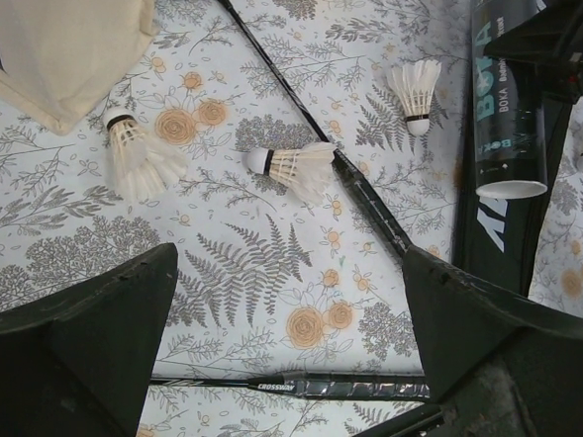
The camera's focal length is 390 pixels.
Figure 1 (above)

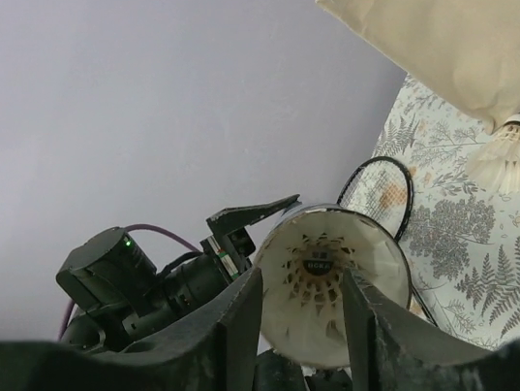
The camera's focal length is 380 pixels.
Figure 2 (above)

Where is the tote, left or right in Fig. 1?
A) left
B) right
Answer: A) left
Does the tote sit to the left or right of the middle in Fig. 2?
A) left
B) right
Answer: B) right
